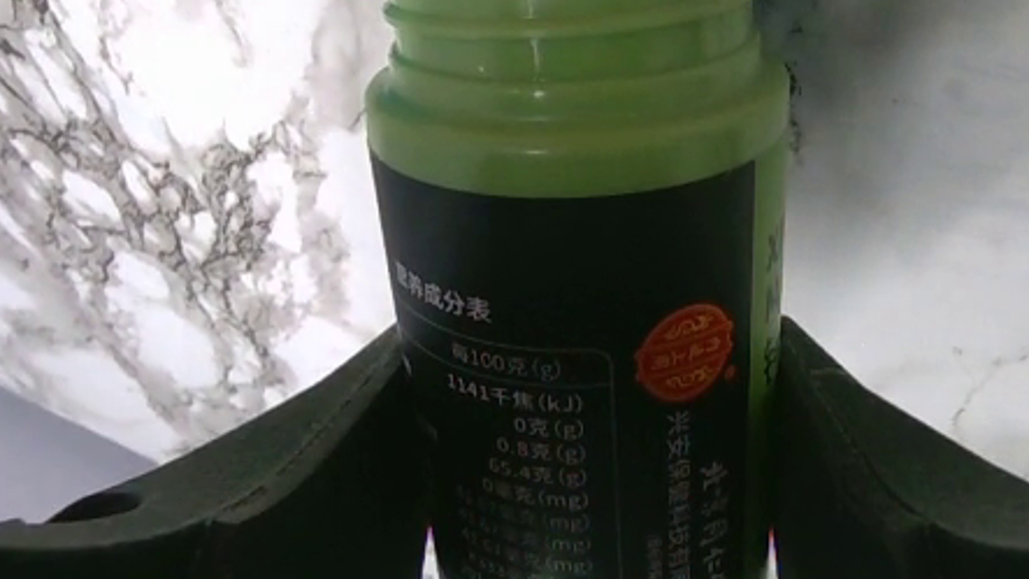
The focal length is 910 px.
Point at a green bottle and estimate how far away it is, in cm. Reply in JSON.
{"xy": [579, 122], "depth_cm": 9.0}
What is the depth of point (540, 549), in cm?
10.9
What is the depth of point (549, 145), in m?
0.090
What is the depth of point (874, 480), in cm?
7.8
